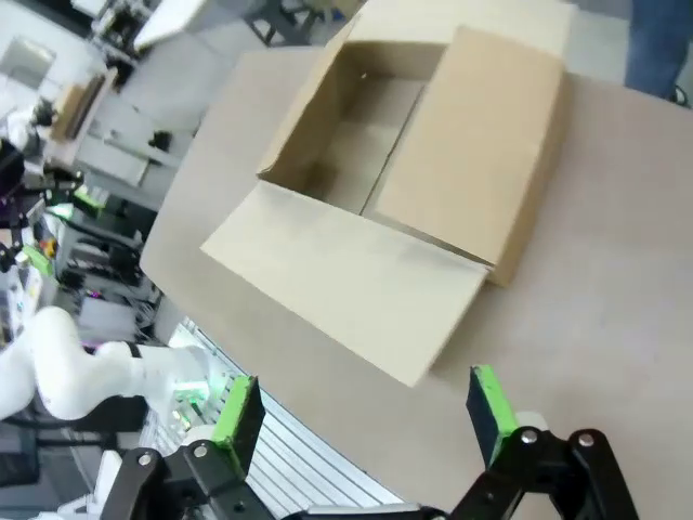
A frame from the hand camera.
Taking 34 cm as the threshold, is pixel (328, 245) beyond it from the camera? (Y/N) Y
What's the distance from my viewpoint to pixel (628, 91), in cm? The camera is 37.7 cm from pixel (628, 91).
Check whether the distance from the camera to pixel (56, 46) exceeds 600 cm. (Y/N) N
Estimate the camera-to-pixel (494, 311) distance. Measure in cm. 42.5 cm or so.
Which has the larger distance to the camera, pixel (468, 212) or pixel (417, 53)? pixel (417, 53)
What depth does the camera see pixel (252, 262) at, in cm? 44.4 cm from the camera.
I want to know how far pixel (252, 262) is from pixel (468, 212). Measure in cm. Somewhere around 24.6 cm.
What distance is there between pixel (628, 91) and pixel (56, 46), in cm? I get 527.3 cm.
